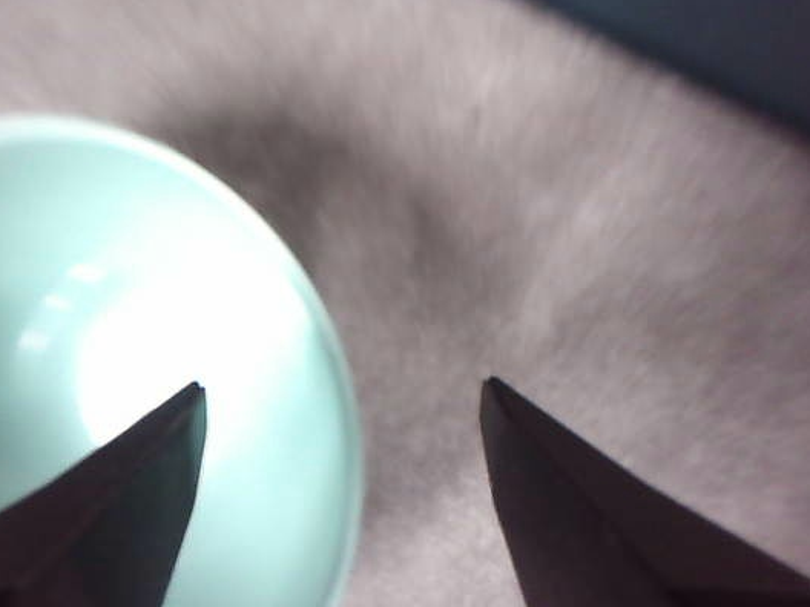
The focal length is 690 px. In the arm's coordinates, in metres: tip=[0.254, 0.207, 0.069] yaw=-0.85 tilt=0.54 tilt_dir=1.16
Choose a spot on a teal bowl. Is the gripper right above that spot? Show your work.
Teal bowl: at (46, 273)
Going straight down, the gripper lands at: (390, 379)
Error right in the picture ~ -0.083 m
Error up in the picture ~ 0.025 m
Picture right, in the arm's axes = (cos(yaw), sin(yaw)) = (cos(-0.85), sin(-0.85)) = (0.660, -0.751)
Picture up, in the arm's axes = (-sin(yaw), cos(yaw)) = (0.751, 0.660)
Move = error right * picture right + error up * picture up = -0.083 * (0.660, -0.751) + 0.025 * (0.751, 0.660) = (-0.036, 0.079) m
New position = tip + move = (0.254, 0.207) + (-0.036, 0.079) = (0.218, 0.286) m
Length of the move = sqrt((-0.036)**2 + 0.079**2) = 0.087 m
Lined up (within 0.02 m)? 0.087 >= 0.02, so no
